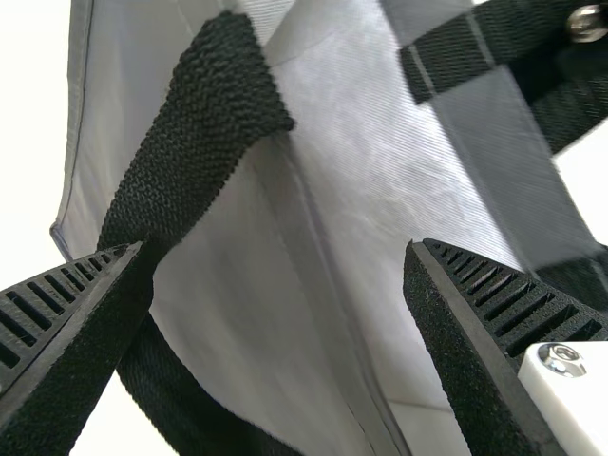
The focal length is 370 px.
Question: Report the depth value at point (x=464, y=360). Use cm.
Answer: about 7.5 centimeters

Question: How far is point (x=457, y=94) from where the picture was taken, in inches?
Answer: about 6.4 inches

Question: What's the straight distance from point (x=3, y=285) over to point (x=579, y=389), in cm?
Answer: about 45.0 centimeters

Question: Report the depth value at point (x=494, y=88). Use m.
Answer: about 0.154 meters

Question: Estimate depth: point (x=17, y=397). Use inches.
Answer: about 2.4 inches

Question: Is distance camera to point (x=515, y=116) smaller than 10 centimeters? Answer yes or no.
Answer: no

